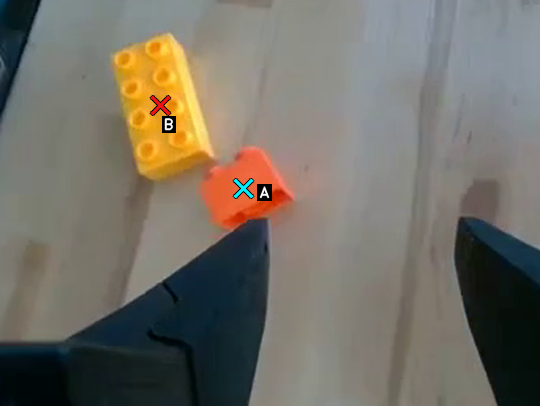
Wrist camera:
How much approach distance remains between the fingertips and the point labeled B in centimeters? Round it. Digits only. 14
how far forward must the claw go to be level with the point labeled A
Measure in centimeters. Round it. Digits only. 10
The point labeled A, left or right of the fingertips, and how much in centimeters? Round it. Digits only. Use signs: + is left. +4
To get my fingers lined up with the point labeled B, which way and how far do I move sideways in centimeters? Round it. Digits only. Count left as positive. +9
